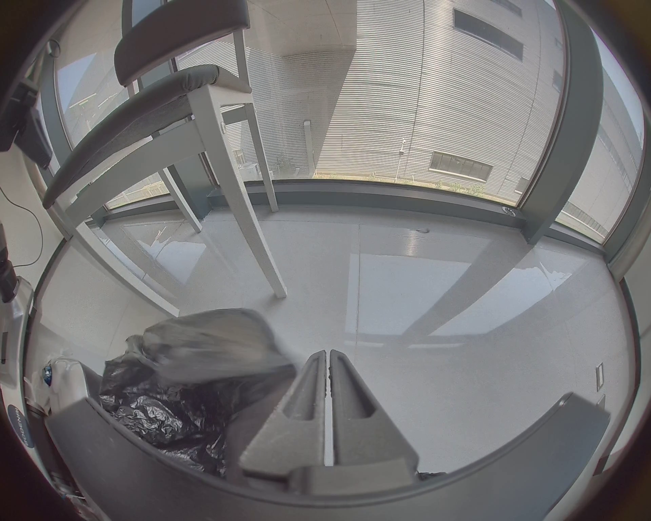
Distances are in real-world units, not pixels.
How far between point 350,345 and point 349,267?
0.207m

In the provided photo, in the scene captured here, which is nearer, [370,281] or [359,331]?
[359,331]

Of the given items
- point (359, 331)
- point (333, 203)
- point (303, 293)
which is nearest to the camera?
point (359, 331)

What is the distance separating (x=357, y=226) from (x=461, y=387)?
53.1 cm

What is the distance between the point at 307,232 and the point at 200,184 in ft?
1.707

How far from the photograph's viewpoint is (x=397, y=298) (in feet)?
1.346

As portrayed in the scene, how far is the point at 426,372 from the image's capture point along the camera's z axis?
0.297 metres

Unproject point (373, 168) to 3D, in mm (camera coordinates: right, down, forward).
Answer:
(184, -348, 609)

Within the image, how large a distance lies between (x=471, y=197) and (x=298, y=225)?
0.719 metres

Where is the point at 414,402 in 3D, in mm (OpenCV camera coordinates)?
(177, 280, 263)

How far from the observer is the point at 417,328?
1.178 feet

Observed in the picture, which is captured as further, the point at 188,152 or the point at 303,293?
the point at 303,293

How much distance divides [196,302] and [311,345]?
354mm

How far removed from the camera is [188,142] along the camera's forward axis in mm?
144

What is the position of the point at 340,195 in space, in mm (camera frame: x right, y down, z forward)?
(56, -233, 607)

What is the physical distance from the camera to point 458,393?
0.254 meters

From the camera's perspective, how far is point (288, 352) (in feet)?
1.145

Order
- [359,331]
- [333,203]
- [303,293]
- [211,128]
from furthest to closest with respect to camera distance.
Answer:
[333,203]
[303,293]
[359,331]
[211,128]

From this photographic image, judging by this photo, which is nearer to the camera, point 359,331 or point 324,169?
point 359,331

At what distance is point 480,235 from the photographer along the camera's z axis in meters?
0.521

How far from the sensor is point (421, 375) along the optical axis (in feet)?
0.966

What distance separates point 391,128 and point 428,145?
147 millimetres

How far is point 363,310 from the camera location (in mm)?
399
